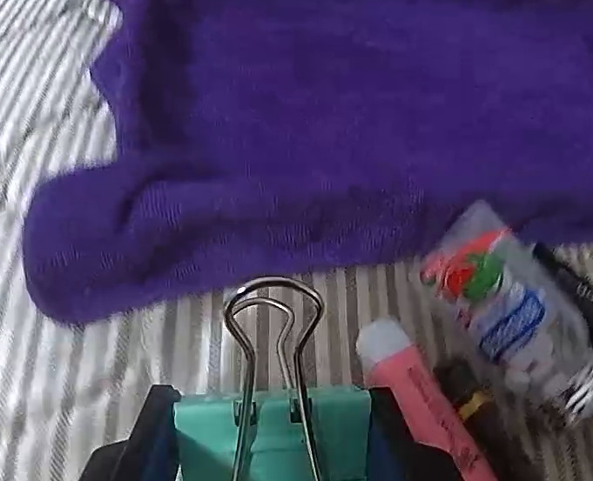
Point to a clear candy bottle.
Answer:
(514, 321)

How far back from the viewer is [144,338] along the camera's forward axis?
17.1cm

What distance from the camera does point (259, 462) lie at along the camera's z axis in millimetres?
105

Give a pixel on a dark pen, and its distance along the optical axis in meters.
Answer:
(479,417), 0.154 meters

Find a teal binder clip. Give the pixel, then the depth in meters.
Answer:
[273,448], 0.105 meters

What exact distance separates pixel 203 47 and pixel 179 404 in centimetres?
20.8

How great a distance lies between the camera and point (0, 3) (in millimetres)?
292

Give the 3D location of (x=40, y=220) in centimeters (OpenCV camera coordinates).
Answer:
(-7.7, -0.7, 14.7)

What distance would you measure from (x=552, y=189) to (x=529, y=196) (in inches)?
0.48

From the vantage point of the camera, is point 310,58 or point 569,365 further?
point 310,58

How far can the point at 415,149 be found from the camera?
23.6 centimetres

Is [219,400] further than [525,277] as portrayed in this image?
No

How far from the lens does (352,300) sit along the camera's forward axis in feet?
0.624

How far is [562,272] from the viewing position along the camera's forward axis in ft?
0.651

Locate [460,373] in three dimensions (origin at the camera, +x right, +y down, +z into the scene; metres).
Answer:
(0.053, 0.042, 0.163)

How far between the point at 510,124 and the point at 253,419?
8.64 inches

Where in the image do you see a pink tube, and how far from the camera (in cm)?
[422,401], 15.5 cm

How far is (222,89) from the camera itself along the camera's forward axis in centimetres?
24.4

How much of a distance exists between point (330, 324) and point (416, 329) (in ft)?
0.104

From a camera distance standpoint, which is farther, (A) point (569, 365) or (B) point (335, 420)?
(A) point (569, 365)

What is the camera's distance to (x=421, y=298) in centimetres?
19.3
